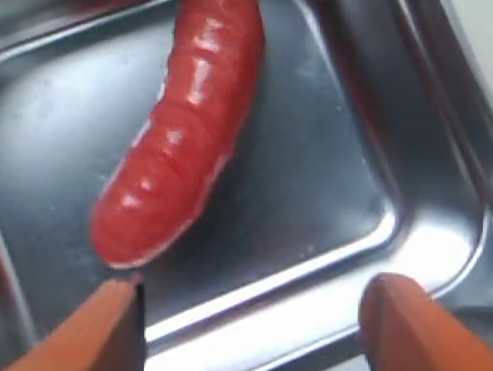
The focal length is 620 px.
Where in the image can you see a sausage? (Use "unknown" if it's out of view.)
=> 185,120
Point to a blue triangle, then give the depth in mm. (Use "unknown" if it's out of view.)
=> unknown
